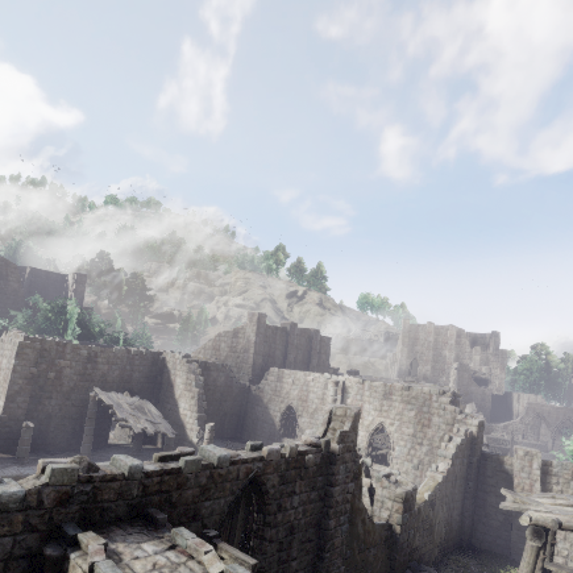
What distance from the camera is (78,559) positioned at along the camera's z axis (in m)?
6.55

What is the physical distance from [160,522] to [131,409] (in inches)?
703

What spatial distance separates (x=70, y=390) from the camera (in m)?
26.2

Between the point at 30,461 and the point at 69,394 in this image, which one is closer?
the point at 30,461

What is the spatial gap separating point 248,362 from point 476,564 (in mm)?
23295

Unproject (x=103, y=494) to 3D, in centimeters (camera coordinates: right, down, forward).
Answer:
(-373, 427, 798)

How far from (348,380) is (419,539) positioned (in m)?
13.2

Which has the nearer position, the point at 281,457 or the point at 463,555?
the point at 281,457

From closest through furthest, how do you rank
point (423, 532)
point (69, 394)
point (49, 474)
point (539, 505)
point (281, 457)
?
point (49, 474) < point (281, 457) < point (539, 505) < point (423, 532) < point (69, 394)

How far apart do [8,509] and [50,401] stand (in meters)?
21.3

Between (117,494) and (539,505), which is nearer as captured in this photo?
(117,494)

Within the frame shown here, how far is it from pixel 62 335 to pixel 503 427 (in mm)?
64397

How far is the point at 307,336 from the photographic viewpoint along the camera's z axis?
4611 centimetres

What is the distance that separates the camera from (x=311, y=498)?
13.3 m

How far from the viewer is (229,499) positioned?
10576mm

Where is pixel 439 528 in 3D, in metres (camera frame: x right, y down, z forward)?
(8.06, 13.02, 21.65)

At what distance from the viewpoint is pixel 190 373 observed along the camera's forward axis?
28959 mm

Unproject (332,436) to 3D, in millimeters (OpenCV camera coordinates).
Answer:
(1657, 5631, 15108)

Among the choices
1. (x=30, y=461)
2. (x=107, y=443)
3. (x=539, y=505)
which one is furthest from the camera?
(x=107, y=443)

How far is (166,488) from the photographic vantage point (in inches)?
358

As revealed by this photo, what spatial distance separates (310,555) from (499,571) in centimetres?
1459

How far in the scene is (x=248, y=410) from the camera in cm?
3754

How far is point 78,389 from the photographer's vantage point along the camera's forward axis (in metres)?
26.6
